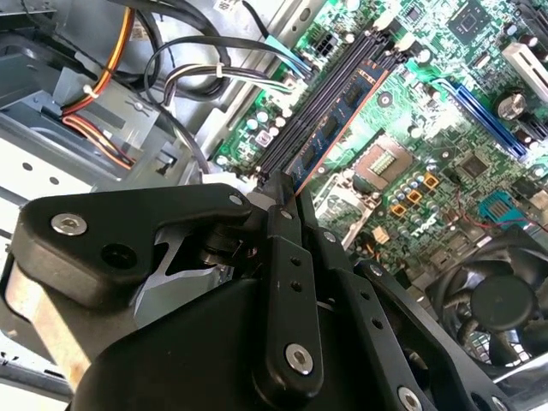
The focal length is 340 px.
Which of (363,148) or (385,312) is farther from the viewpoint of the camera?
(363,148)

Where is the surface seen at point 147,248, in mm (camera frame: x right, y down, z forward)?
(-27, 10, 73)

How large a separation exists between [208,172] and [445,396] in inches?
8.48

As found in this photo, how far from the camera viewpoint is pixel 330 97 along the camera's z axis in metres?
0.255

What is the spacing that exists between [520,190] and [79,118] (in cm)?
36.0

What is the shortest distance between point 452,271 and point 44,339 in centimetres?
30.2

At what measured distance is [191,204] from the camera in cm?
9.7

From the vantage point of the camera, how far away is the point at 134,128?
0.227 m

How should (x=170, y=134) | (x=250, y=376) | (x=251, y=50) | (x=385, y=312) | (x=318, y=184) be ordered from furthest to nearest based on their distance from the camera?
(x=318, y=184) → (x=170, y=134) → (x=251, y=50) → (x=385, y=312) → (x=250, y=376)

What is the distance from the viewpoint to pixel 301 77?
232 mm

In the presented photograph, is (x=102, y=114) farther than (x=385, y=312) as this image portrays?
Yes

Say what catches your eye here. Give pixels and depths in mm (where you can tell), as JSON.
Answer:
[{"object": "fan", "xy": [501, 300], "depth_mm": 245}, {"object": "ram", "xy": [338, 119]}]

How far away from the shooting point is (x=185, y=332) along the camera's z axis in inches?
2.52

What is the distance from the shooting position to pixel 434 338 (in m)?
0.092

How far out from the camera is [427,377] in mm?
88

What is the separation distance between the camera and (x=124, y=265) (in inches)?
2.73

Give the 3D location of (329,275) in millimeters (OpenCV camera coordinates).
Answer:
(17, 21, 102)

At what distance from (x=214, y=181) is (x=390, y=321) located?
0.614 feet
